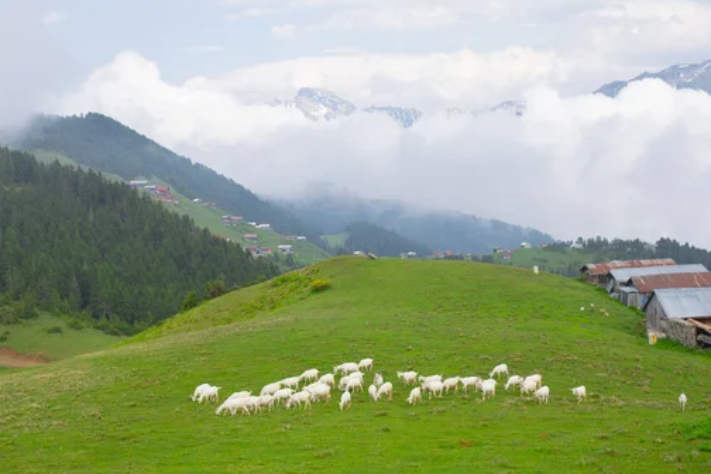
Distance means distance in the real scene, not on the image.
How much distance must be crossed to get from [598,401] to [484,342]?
14.9m

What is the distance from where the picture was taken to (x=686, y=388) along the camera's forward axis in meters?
42.5

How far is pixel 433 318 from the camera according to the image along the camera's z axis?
6297cm

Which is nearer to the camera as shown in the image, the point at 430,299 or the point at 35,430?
the point at 35,430

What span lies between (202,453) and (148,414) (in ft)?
27.7

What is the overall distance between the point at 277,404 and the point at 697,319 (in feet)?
152

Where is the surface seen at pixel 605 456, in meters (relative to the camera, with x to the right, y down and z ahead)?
(8.94, 7.83, 24.97)

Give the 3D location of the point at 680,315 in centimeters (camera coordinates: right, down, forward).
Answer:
(3018, 728, 6469)

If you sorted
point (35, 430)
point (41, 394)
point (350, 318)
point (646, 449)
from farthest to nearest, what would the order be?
point (350, 318)
point (41, 394)
point (35, 430)
point (646, 449)

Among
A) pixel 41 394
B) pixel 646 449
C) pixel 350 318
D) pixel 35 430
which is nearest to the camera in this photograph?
pixel 646 449

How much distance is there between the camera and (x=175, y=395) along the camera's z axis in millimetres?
39753

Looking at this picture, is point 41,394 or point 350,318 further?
point 350,318

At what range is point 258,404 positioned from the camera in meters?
36.1

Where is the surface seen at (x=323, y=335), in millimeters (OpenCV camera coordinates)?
(-2474, 7661, 54515)

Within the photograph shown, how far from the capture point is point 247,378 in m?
43.1

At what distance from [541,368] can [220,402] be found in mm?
19966

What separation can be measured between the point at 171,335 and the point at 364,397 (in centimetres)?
4122

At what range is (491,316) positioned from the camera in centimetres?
6514

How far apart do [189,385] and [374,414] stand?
13326 mm

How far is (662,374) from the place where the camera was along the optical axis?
45067 mm

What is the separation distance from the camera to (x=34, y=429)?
32.7 metres

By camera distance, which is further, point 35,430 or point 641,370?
point 641,370

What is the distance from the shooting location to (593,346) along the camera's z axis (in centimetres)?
5188
